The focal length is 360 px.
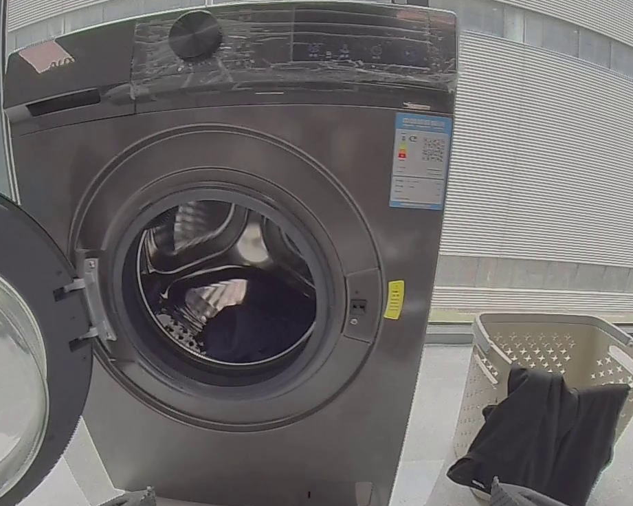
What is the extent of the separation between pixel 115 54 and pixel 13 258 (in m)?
0.269

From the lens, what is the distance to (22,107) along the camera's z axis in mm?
385

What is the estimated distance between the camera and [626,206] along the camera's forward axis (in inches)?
48.11

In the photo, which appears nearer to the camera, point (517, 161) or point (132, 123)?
point (132, 123)

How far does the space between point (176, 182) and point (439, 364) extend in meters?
1.036

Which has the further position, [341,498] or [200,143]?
[341,498]

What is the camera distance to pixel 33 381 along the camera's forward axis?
32.3cm

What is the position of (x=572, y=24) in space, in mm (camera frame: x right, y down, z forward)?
(918, -876, 1039)

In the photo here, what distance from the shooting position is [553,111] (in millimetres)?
1132

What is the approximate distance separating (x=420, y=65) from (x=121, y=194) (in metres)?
0.391

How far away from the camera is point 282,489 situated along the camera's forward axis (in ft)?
1.864

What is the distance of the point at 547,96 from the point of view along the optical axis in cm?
111.9

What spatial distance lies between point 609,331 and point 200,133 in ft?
3.019

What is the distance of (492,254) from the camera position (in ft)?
4.182

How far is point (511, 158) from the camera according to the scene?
1.179 meters

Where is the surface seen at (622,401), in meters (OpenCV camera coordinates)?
(0.575, 0.251, 0.498)

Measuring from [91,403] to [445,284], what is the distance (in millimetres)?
1190

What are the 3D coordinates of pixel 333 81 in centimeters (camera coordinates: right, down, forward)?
(1.9, -19.0, 38.2)

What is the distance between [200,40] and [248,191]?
0.597 feet

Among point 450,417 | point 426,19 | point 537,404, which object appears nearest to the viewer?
point 426,19

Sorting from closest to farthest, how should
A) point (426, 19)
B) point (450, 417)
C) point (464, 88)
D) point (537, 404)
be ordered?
1. point (426, 19)
2. point (537, 404)
3. point (450, 417)
4. point (464, 88)

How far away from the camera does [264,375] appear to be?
1.744 ft

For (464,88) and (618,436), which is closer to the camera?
(618,436)
